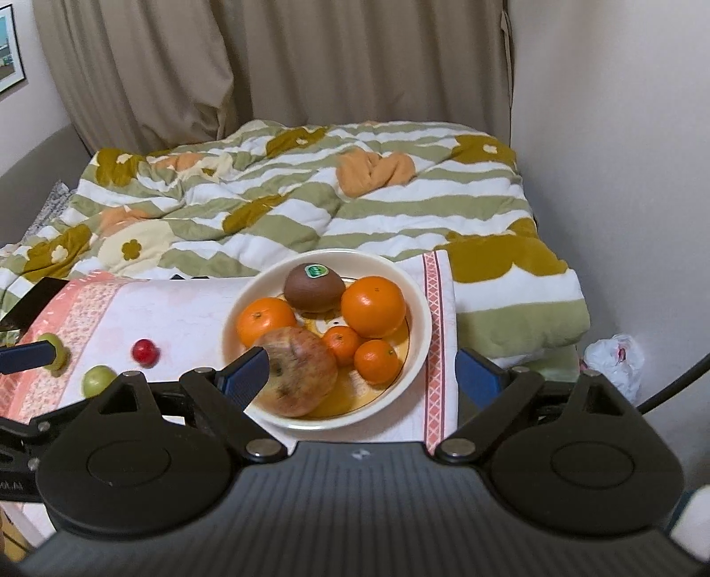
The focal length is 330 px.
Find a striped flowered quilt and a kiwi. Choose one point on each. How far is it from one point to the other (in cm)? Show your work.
Striped flowered quilt: at (310, 213), depth ≈ 75.8 cm
Kiwi: at (313, 286), depth ≈ 32.1 cm
Difference in the image plane ≈ 16.6 cm
Depth difference = 75.8 - 32.1 = 43.7 cm
Total distance = sqrt(difference in the image plane^2 + depth difference^2) = sqrt(16.6^2 + 43.7^2) = 46.7 cm
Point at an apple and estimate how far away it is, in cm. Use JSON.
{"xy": [297, 370], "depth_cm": 22.5}
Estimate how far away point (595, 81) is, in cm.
50.8
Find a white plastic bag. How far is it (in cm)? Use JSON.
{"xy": [614, 363], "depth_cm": 49.1}
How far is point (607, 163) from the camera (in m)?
0.55
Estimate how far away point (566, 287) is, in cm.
43.0
